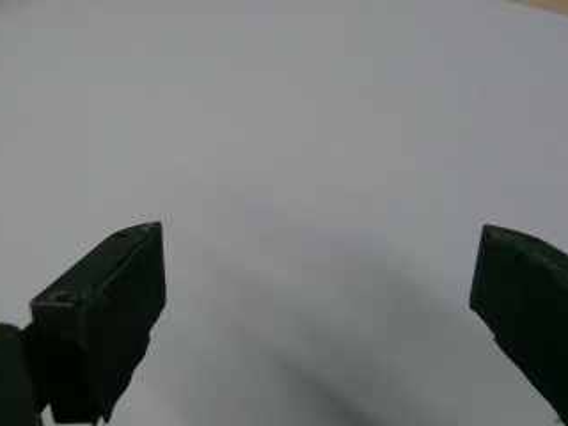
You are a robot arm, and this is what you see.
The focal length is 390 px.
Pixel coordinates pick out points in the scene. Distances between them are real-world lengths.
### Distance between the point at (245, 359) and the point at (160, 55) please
~222 millimetres.

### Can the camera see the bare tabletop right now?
Yes.

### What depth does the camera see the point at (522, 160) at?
~207 millimetres.

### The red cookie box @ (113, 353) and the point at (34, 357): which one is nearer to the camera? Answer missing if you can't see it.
missing

